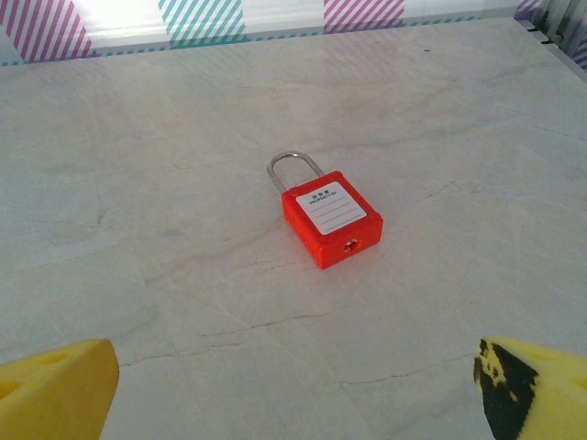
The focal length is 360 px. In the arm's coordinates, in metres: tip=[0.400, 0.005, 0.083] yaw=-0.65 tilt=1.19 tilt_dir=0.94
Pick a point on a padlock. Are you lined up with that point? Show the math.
Padlock: at (333, 220)
Where the gripper would land, going straight down: (305, 425)
Error right in the picture ≈ 0.018 m
Error up in the picture ≈ 0.090 m
Picture right, in the arm's axes = (cos(yaw), sin(yaw)) = (cos(-0.65), sin(-0.65)) = (0.796, -0.605)
Picture up, in the arm's axes = (-sin(yaw), cos(yaw)) = (0.605, 0.796)
Move = error right × picture right + error up × picture up = 0.018 × (0.796, -0.605) + 0.090 × (0.605, 0.796) = (0.069, 0.061) m
Goal = tip + move = (0.400, 0.005) + (0.069, 0.061) = (0.469, 0.066) m
Length of the move = √(0.069² + 0.061²) = 0.092 m
Lined up (within 0.02 m)? 0.092 ≥ 0.02, so no
